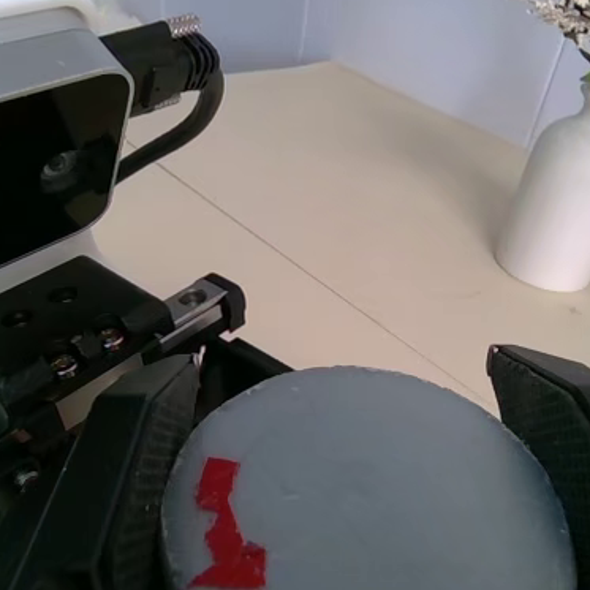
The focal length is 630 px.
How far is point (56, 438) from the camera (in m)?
0.116
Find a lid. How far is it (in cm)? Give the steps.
Location: (377, 555)
Opposite edges: (160, 537), (568, 537)
Apparent size = 568 − 160 = 408 px
Real size ≈ 4.6 cm
Depth = focal length × real size / apparent size = 630 × 4.6 / 408 = 7.1 cm
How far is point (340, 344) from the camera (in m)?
0.375
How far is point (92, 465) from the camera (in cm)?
6.7
